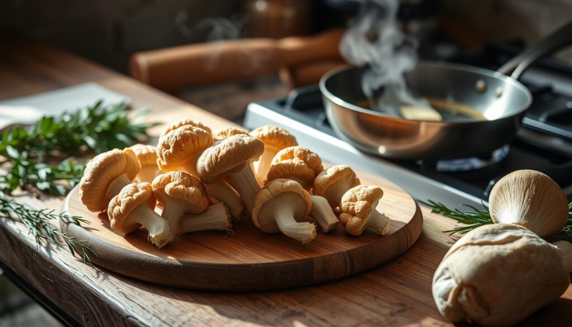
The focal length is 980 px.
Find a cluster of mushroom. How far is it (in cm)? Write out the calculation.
Location: (228, 186)
Opposite edges: (84, 177), (381, 195)
Span in the image = sqrt((381 - 84)^2 + (195 - 177)^2) = 298 px
Real span: about 26.2 cm
Distance = focal length * real span / span in the image = 980 * 26.2 / 298 = 86.2 cm
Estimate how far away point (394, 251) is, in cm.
85.1
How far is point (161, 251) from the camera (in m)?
0.830
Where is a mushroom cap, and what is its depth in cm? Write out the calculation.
Location: (529, 203)
Opposite edges: (491, 189), (567, 215)
Span in the image = sqrt((567 - 491)^2 + (215 - 189)^2) = 80 px
Real span: about 6.7 cm
Distance = focal length * real span / span in the image = 980 * 6.7 / 80 = 82.1 cm
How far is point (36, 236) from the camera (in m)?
0.882
